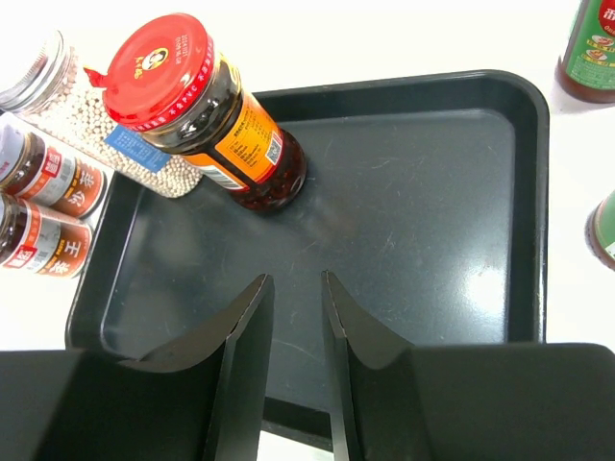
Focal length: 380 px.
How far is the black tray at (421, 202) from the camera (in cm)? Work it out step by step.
Physical span ≈ 24.3 cm
Opposite edges: (295, 90), (326, 437)
Apparent span = √((326 − 295)² + (437 − 90)²) = 348 px
Depth = focal length × physical span / apparent span = 380 × 24.3 / 348 = 26.5 cm
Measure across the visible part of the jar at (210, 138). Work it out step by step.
Physical span ≈ 13.6 cm
Opposite edges: (130, 38), (269, 210)
Apparent span = √((269 − 130)² + (210 − 38)²) = 221 px
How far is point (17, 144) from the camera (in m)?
0.310
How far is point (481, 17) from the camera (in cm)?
27.9
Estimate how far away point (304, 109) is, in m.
0.301
